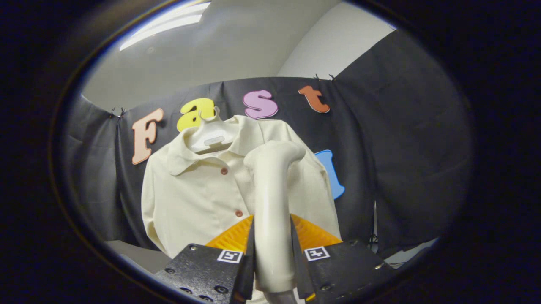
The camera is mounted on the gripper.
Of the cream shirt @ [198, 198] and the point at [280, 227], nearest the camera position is the point at [280, 227].
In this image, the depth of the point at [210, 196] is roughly 9 inches.
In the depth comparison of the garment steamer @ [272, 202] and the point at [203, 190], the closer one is the garment steamer @ [272, 202].
